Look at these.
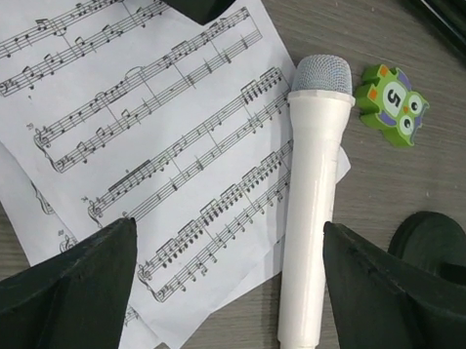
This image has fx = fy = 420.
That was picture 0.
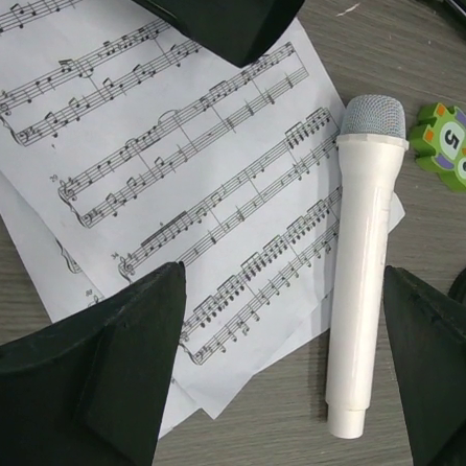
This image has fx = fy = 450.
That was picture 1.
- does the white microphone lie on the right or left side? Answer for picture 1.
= right
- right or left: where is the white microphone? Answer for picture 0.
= right
